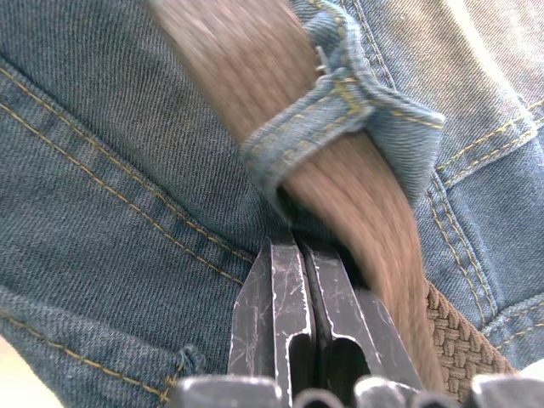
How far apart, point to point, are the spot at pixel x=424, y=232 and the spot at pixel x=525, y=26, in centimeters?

The distance is about 10.1 centimeters.

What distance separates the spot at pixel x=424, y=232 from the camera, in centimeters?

It's about 11.6 centimeters away.

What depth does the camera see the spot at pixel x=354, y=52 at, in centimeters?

I'd estimate 7.8 centimeters.

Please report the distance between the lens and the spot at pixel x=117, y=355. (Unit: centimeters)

It's about 7.7 centimeters away.

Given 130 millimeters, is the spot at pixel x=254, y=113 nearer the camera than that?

Yes.

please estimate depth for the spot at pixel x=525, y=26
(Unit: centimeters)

Approximately 13.7 centimeters.

